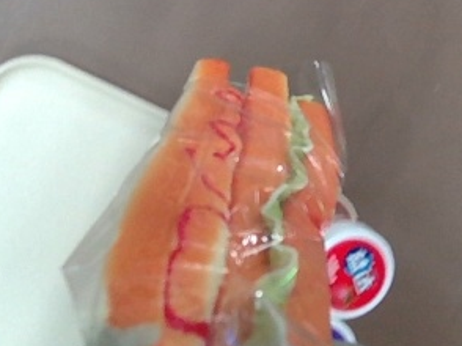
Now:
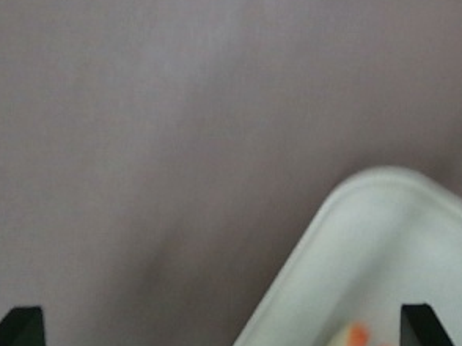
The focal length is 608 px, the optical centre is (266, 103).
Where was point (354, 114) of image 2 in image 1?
[6, 17]
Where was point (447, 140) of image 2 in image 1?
[85, 31]
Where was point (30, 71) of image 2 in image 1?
out of view
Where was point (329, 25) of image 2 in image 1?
out of view
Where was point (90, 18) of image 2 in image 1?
out of view
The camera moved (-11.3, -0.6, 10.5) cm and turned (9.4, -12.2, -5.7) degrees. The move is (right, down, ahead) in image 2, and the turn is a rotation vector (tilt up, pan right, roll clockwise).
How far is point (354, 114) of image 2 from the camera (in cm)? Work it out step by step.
In image 1: (6, 17)
Lens distortion: small
With the camera's turn undone = (6, 17) rotated by (-9.4, 12.2, 5.7) degrees = (155, 102)
Shift in x = 155 - 354 = -199 px
Pixels from centre = 155 - 266 = -111 px
Depth = (focal length · move right - pixels from centre · move ahead) / shift = (608 · (-11.3) - (-111) · 10.5) / (-199) = (-6870.4 - (-1165.5)) / (-199) = -5704.9 / (-199) = 28.7 cm
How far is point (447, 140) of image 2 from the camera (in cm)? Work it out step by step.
In image 1: (85, 31)
Lens distortion: small
With the camera's turn undone = (85, 31) rotated by (-9.4, 12.2, 5.7) degrees = (223, 122)
Shift in x = 223 - 447 = -224 px
Pixels from centre = 223 - 266 = -43 px
Depth = (focal length · move right - pixels from centre · move ahead) / shift = (608 · (-11.3) - (-43) · 10.5) / (-224) = (-6870.4 - (-451.5)) / (-224) = -6418.9 / (-224) = 28.7 cm
